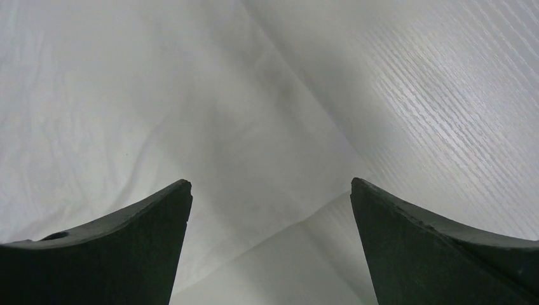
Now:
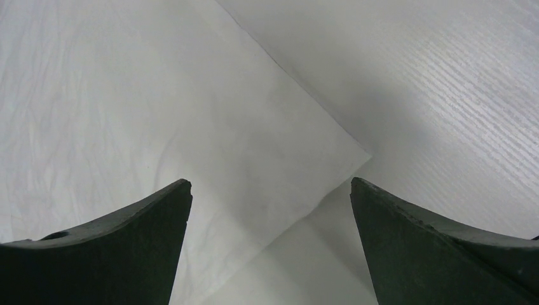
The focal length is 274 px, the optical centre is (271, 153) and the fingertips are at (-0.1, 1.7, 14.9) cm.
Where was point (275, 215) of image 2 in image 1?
[267, 217]
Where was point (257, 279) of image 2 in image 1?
[239, 276]
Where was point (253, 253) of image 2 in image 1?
[239, 251]
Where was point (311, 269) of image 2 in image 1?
[297, 270]
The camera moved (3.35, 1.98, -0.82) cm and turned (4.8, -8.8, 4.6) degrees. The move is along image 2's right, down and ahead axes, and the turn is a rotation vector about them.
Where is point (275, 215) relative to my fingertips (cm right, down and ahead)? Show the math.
Match in image 1: (267, 217)
Lens distortion: small
With the camera's turn undone = (267, 217) rotated by (-4.8, 8.8, -4.6) degrees = (316, 241)
Shift in x = 316 - 275 = 41 px
Pixels from centre = 316 - 271 = 45 px
Depth = (focal length · move right - pixels from centre · move ahead) / shift = (274 · 3.35 - 45 · (-0.82)) / 41 = (917.9 - (-36.9)) / 41 = 954.8 / 41 = 23.3 cm
Right of the camera = (x - centre x) · depth / focal length = (275 - 271) · 23.3 / 274 = 0.3 cm
Down from the camera = (y - centre y) · depth / focal length = (215 - 153) · 23.3 / 274 = 5.3 cm
From the fingertips = (right, down, depth) - fingertips = (0.3, 5.3, 23.3) - (-0.1, 1.7, 14.9) = (0.4, 3.6, 8.4) cm
Between the fingers? no
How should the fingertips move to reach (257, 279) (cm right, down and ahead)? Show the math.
Match in image 1: (239, 276)
Lens distortion: small
With the camera's turn undone = (239, 276) rotated by (-4.8, 8.8, -4.6) degrees = (292, 305)
Shift in x = 292 - 257 = 35 px
Pixels from centre = 292 - 271 = 21 px
Depth = (focal length · move right - pixels from centre · move ahead) / shift = (274 · 3.35 - 21 · (-0.82)) / 35 = (917.9 - (-17.22)) / 35 = 935.12 / 35 = 26.7 cm
Right of the camera = (x - centre x) · depth / focal length = (257 - 271) · 26.7 / 274 = -1.4 cm
Down from the camera = (y - centre y) · depth / focal length = (279 - 153) · 26.7 / 274 = 12.3 cm
From the fingertips = (right, down, depth) - fingertips = (-1.4, 12.3, 26.7) - (-0.1, 1.7, 14.9) = (-1.3, 10.6, 11.8) cm
Between the fingers? no
